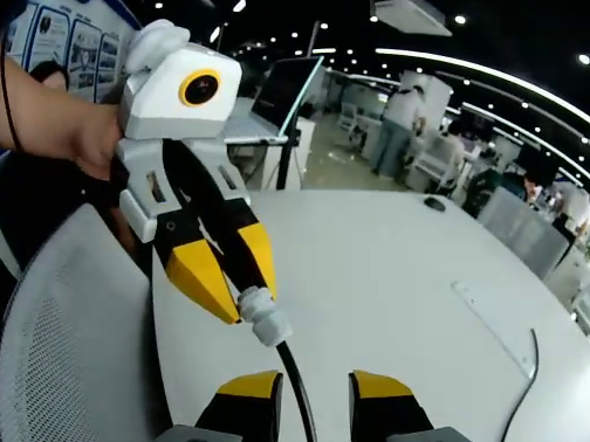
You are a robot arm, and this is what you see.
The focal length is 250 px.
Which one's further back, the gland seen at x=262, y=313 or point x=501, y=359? Point x=501, y=359
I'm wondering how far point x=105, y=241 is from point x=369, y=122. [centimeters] 449 cm
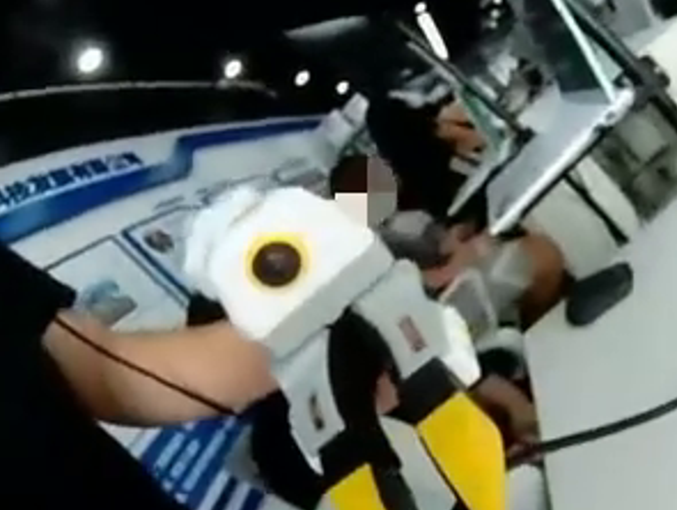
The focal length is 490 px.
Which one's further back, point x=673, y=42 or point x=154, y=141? Point x=154, y=141
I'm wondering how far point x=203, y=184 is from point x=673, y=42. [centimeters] 227 cm
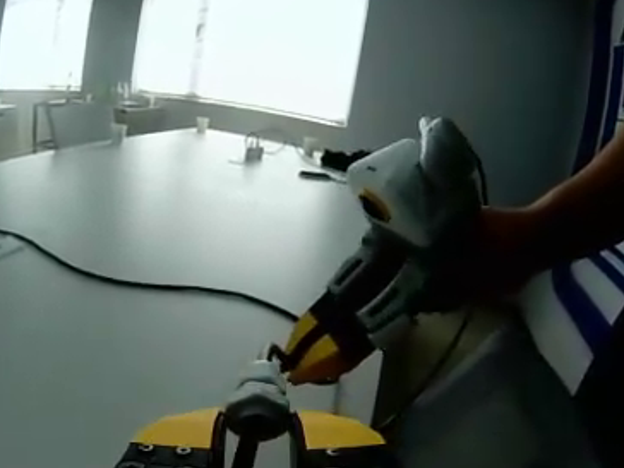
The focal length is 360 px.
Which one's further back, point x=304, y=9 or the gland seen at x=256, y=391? Point x=304, y=9
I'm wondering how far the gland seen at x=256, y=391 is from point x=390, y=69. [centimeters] 248 cm
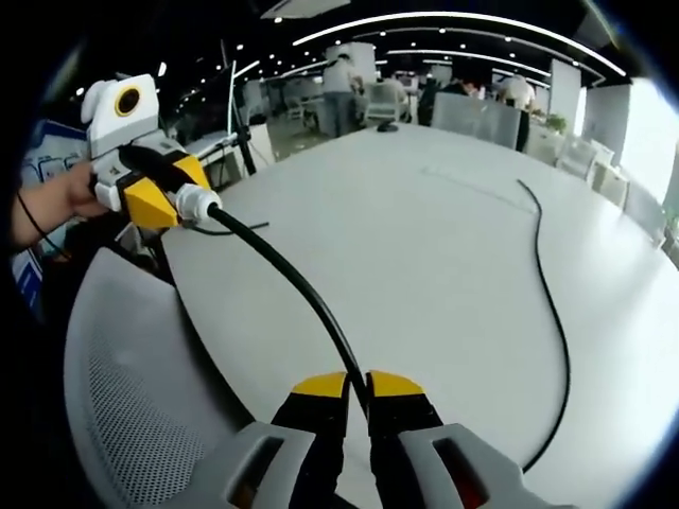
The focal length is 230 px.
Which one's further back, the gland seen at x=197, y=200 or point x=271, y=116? Point x=271, y=116
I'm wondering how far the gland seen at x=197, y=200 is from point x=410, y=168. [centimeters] 55 cm
